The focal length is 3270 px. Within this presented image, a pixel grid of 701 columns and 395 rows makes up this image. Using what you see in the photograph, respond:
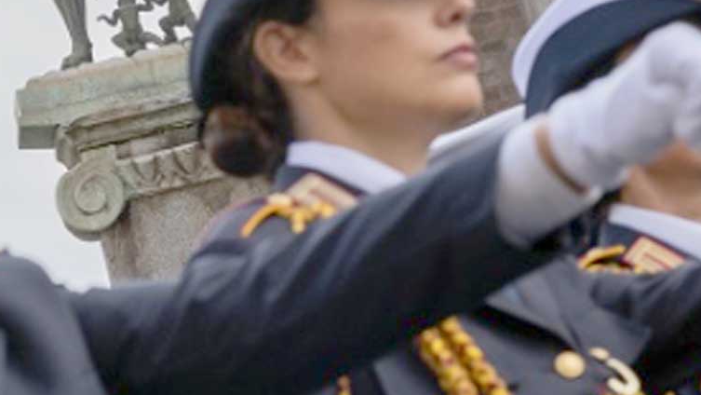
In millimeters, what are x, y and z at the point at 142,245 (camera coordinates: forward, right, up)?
(11279, -717, -166)

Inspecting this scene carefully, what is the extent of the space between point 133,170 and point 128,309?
734cm

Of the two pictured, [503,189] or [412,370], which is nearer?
[503,189]

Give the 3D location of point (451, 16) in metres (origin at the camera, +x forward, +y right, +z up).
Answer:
(4.47, 0.14, 0.25)

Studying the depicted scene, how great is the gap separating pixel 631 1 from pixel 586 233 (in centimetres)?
46

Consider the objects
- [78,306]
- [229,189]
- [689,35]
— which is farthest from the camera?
[229,189]

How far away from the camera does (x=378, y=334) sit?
3605 mm

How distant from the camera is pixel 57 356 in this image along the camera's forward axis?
3774 millimetres

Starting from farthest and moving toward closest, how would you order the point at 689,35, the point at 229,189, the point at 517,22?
1. the point at 517,22
2. the point at 229,189
3. the point at 689,35

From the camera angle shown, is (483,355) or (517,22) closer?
(483,355)

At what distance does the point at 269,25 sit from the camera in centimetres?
464

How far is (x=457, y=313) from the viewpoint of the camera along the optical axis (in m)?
3.58

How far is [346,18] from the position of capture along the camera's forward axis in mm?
4510

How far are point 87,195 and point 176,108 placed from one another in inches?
17.7

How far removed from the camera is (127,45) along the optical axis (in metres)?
12.1

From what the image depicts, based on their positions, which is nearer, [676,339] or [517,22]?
[676,339]

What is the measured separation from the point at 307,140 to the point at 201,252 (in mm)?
321

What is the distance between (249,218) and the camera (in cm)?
449

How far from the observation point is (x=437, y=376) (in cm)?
440

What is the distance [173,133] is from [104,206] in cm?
38

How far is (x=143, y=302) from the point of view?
391 cm

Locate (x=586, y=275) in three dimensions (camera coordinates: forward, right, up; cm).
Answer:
(502, 36, -12)

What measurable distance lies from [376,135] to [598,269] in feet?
2.50
